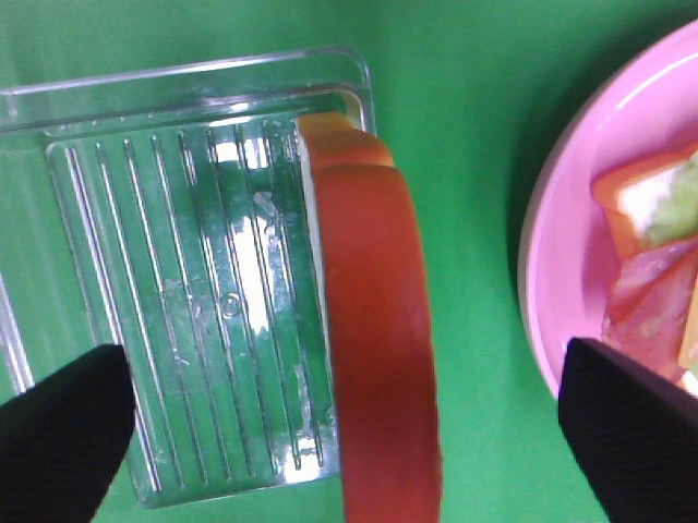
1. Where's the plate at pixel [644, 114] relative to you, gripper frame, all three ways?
5 inches right, 2 inches up, 5 inches forward
